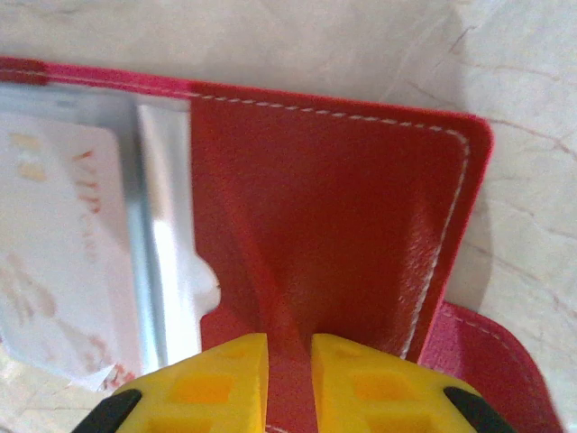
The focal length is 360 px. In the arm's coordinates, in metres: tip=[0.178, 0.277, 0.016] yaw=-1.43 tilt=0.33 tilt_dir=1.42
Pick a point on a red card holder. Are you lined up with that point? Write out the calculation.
Red card holder: pixel (334, 203)
Spot straight below the gripper: (292, 346)
Offset right in the image ≈ 0.010 m
Offset up in the image ≈ 0.042 m
Image right, in the arm's axes = (cos(yaw), sin(yaw)) = (cos(-1.43), sin(-1.43)) = (0.140, -0.990)
Image up, in the arm's axes = (-sin(yaw), cos(yaw)) = (0.990, 0.140)
Move = offset right × image right + offset up × image up = 0.010 × (0.140, -0.990) + 0.042 × (0.990, 0.140) = (0.043, -0.004) m
Target = tip + move = (0.178, 0.277) + (0.043, -0.004) = (0.221, 0.273) m
Length of the move = √(0.043² + (-0.004)²) = 0.043 m
Lined up (within 0.02 m)? 0.043 ≥ 0.02, so no
